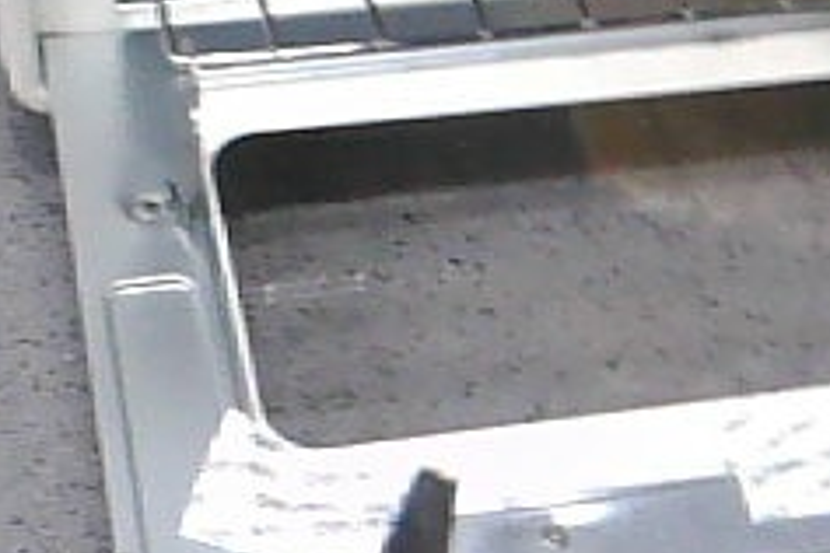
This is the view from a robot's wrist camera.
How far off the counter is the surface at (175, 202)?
4.0 cm

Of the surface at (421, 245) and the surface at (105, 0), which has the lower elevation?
The surface at (421, 245)

